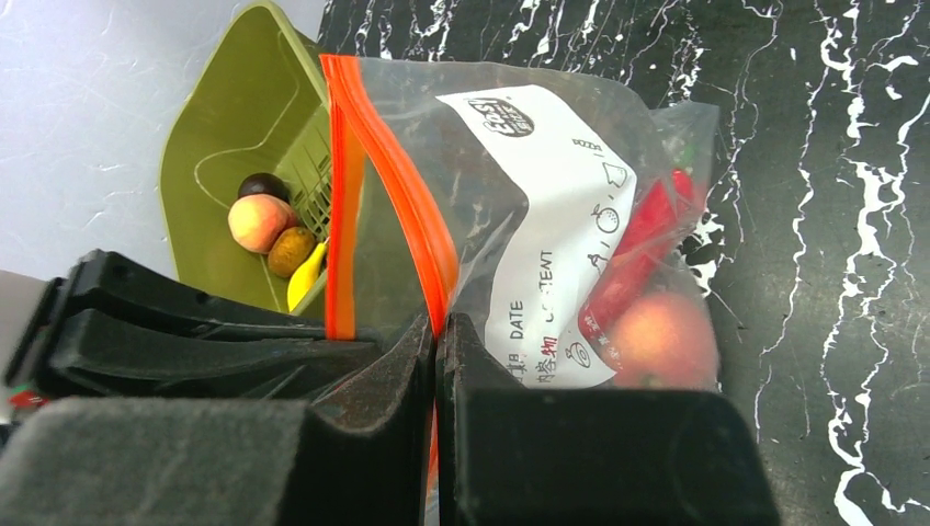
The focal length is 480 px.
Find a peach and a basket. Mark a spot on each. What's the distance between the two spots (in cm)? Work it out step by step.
Peach: pixel (262, 216), depth ≈ 57.2 cm
Basket: pixel (253, 121), depth ≈ 63.3 cm
Gap across the image ≈ 14.0 cm
Depth gap = 63.3 - 57.2 = 6.1 cm
Distance = sqrt(gap across the image^2 + depth gap^2) = sqrt(14.0^2 + 6.1^2) = 15.3 cm
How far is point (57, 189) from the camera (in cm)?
55.9
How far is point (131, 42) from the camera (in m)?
0.59
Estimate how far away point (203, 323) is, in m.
0.20
